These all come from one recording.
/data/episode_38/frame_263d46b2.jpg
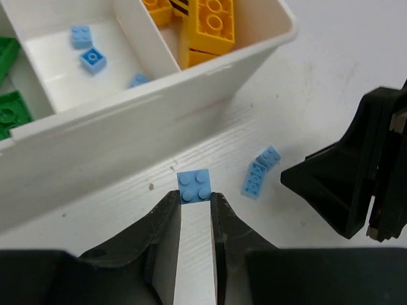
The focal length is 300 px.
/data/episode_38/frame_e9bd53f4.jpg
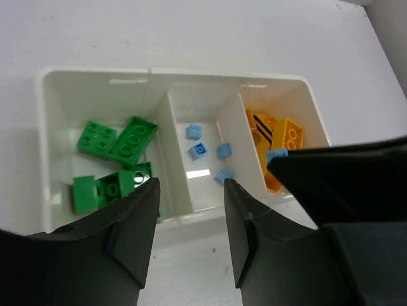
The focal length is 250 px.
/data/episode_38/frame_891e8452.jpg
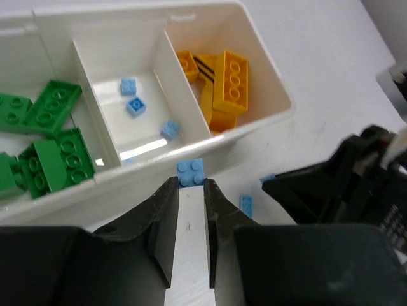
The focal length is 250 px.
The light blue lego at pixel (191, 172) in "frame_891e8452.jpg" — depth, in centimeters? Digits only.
14.8

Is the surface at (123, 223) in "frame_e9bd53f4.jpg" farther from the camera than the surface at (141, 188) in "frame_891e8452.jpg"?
no

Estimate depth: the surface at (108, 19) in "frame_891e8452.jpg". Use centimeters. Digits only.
21.4

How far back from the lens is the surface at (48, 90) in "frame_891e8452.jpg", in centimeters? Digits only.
24.8

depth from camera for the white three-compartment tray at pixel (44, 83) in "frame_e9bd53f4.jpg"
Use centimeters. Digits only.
19.3

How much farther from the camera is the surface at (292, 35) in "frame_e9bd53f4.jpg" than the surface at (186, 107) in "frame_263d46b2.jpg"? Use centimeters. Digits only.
23.8

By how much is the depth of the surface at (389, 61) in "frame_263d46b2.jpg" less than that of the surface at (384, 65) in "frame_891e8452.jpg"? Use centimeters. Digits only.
14.0

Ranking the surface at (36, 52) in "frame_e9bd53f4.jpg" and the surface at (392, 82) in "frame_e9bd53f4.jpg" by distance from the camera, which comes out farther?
surface at (392, 82) in "frame_e9bd53f4.jpg"

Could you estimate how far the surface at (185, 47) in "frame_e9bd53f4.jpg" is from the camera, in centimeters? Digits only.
37.5

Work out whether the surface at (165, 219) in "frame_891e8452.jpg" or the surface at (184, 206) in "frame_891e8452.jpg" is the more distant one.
surface at (184, 206) in "frame_891e8452.jpg"

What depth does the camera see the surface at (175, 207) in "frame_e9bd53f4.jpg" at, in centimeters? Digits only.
27.5

